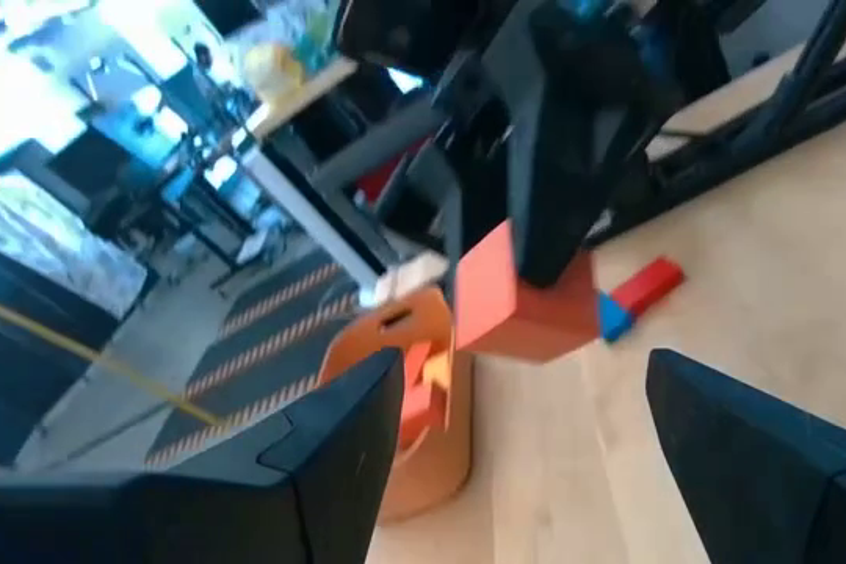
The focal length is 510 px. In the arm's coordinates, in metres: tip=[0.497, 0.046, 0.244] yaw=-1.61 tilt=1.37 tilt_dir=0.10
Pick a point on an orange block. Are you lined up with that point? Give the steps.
Orange block: at (524, 321)
Going straight down, the gripper lands: below the picture
Error right in the picture: about -0.003 m
Error up in the picture: about 0.025 m
Picture right, in the arm's axes = (cos(yaw), sin(yaw)) = (cos(-1.61), sin(-1.61)) = (-0.039, -0.999)
Picture up, in the arm's axes = (-sin(yaw), cos(yaw)) = (0.999, -0.039)
Move = error right * picture right + error up * picture up = -0.003 * (-0.039, -0.999) + 0.025 * (0.999, -0.039) = (0.025, 0.002) m
Goal = tip + move = (0.497, 0.046) + (0.025, 0.002) = (0.522, 0.048) m
Length of the move = sqrt(0.025^2 + 0.002^2) = 0.025 m
Lined up (within 0.02 m)? 0.025 >= 0.02, so no
